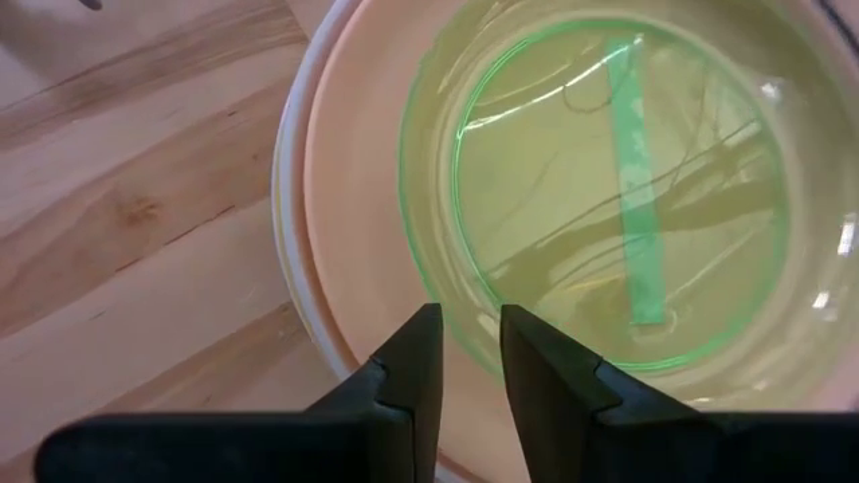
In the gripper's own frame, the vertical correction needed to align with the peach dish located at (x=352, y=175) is 3.1 centimetres up.
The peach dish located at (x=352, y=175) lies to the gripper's left.
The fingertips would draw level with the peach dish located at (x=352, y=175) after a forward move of 2.9 centimetres.
